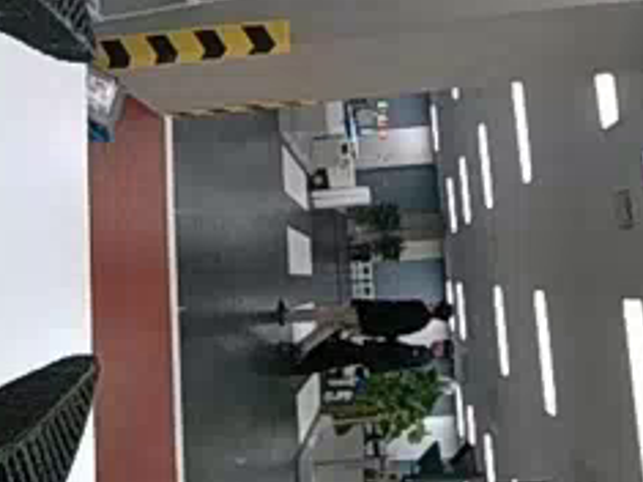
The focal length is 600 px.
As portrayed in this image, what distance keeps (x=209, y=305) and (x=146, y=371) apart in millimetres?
1034

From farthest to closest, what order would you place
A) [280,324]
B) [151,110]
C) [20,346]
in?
[280,324]
[151,110]
[20,346]

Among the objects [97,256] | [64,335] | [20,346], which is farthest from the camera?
[97,256]

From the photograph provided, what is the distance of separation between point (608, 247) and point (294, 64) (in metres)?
2.957

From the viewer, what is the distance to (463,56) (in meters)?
2.444

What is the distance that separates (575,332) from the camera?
16.907 ft

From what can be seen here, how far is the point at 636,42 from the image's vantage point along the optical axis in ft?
7.832

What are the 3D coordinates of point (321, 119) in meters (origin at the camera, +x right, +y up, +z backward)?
(0.005, 1.533, -7.390)

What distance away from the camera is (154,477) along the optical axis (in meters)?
2.823

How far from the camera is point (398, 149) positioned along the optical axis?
10889mm

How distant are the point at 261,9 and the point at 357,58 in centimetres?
44.1

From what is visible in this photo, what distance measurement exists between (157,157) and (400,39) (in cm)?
145.3

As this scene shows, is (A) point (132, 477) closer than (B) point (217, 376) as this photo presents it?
Yes

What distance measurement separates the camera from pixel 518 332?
7.429m

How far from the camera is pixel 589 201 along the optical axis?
14.896 ft

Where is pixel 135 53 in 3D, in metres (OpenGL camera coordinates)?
(-0.719, 0.727, -2.269)

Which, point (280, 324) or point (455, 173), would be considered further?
point (455, 173)

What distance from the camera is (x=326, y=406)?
8465mm

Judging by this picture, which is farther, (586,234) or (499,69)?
(586,234)

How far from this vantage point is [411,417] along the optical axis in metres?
8.850

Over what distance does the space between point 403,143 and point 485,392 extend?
179.95 inches

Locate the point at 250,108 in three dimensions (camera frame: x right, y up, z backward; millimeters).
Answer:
(-352, 663, -2935)

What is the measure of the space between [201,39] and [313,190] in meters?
6.998
